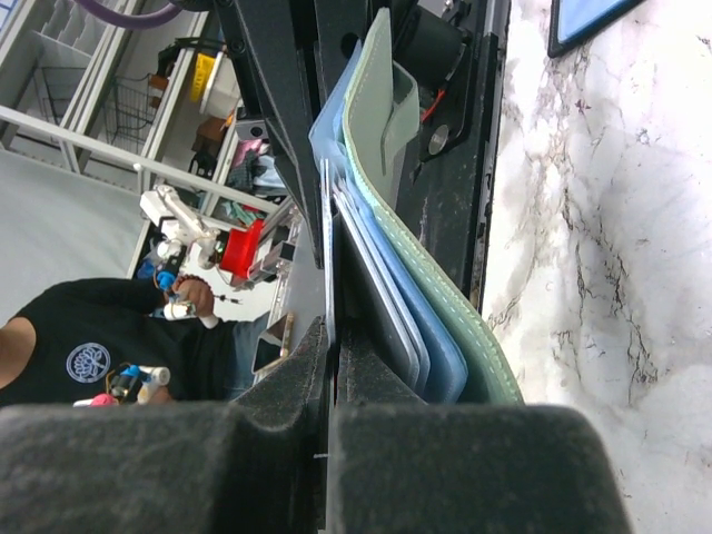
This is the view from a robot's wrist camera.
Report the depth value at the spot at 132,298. Close to 117.2cm.
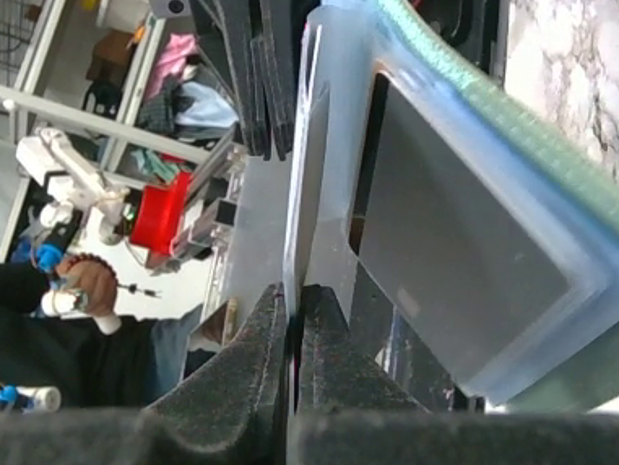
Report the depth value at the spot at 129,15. Close to 226.1cm.
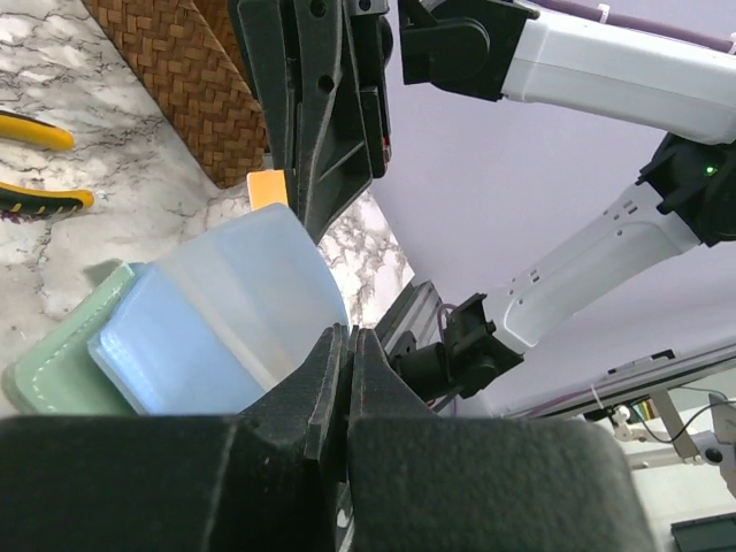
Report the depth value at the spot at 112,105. Close to 32.9cm.
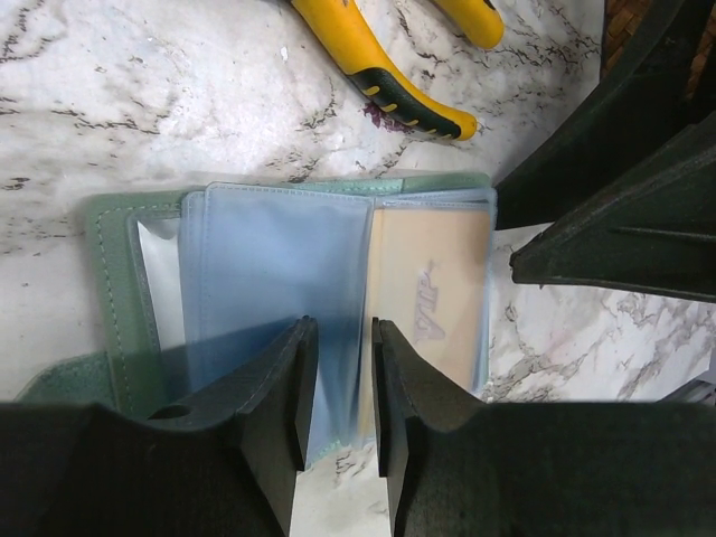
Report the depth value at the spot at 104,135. Close to 10.8cm.
